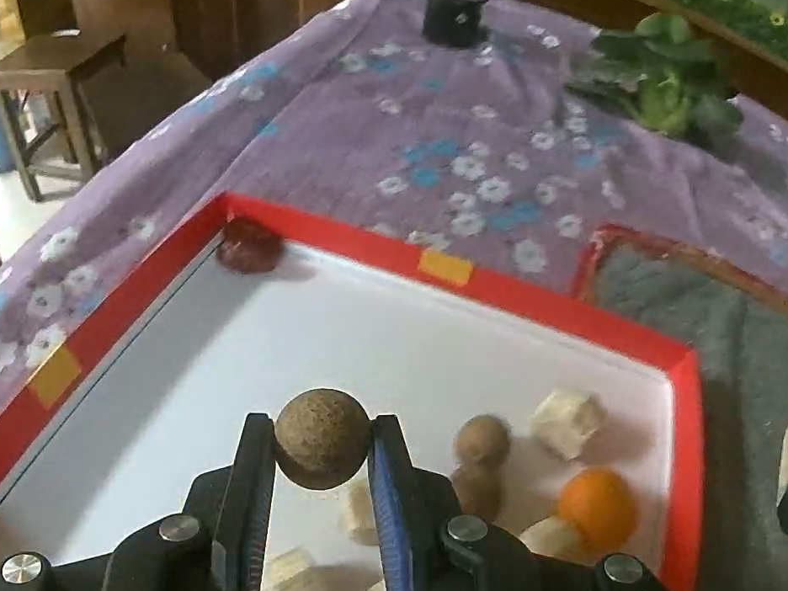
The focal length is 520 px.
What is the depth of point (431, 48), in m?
0.476
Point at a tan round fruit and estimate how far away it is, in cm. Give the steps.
Location: (322, 429)
Endpoints: (322, 388), (322, 489)
Apparent size = 489 - 388 = 101 px
Real size ≈ 2.3 cm
Depth = focal length · real size / apparent size = 520 · 2.3 / 101 = 11.8 cm
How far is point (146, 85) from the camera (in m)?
1.127
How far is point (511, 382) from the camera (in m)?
0.223
